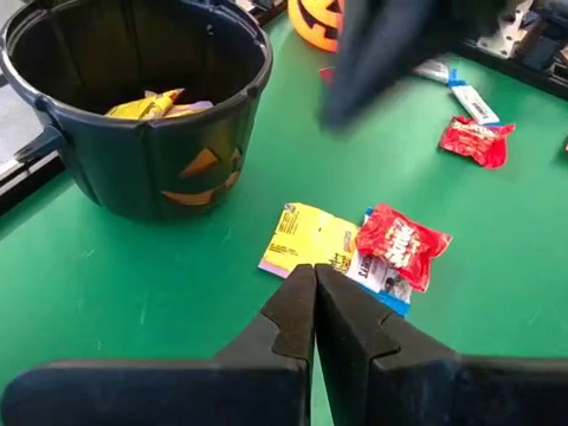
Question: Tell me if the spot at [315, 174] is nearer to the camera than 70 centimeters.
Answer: Yes.

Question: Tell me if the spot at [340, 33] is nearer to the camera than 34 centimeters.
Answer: Yes.

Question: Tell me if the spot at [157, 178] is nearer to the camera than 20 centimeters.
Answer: No.

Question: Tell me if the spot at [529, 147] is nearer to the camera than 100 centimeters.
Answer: Yes.

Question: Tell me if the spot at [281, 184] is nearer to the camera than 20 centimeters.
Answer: No.

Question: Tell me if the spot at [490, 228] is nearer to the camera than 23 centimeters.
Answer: No.

